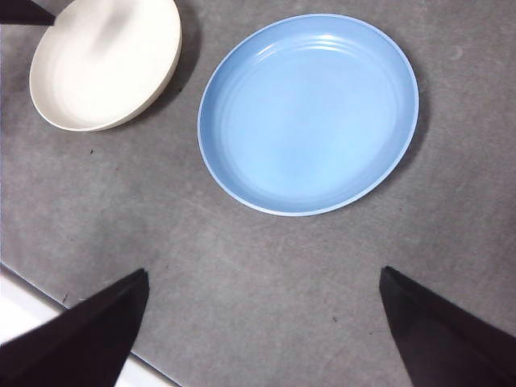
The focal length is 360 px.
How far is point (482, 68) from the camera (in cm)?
32.2
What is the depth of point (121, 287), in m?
0.106
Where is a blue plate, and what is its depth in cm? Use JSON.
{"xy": [308, 113], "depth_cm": 35.1}
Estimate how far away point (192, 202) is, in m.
0.361
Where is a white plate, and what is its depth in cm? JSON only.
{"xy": [105, 60], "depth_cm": 43.7}
